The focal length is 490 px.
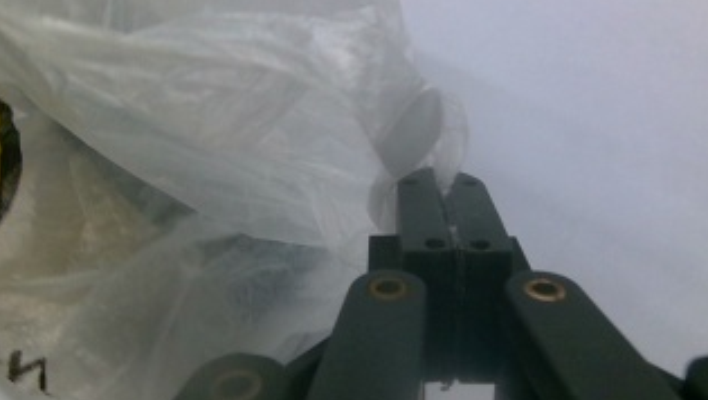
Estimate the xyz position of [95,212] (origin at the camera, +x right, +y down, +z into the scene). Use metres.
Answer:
(-0.116, 0.005, 0.229)

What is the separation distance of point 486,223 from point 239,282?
14.7 cm

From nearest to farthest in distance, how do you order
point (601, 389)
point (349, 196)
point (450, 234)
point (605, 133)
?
point (601, 389) < point (450, 234) < point (349, 196) < point (605, 133)

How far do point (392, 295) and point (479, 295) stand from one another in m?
0.02

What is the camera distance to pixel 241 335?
0.673ft

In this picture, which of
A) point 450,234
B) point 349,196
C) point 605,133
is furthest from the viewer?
point 605,133

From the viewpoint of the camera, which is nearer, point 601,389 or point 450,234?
point 601,389

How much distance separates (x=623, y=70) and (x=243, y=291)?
9.89 inches

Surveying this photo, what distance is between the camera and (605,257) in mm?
219

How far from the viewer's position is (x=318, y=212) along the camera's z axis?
0.19m

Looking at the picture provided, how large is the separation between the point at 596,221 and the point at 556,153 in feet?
0.14

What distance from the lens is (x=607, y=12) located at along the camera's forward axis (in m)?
0.32

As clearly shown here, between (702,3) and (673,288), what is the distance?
0.750ft

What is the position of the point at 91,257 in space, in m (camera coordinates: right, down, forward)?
(-0.114, 0.025, 0.222)

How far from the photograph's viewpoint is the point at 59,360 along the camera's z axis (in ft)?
0.67

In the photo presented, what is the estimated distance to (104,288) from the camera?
0.702 feet

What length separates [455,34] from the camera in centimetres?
31.6

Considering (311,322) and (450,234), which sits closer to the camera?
(450,234)

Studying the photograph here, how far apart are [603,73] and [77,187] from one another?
11.48 inches

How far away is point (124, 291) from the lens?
213 mm

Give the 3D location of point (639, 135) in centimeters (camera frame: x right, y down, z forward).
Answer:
(15.7, -3.5, 25.4)

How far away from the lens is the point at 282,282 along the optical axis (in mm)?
213

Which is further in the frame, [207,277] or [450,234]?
[207,277]
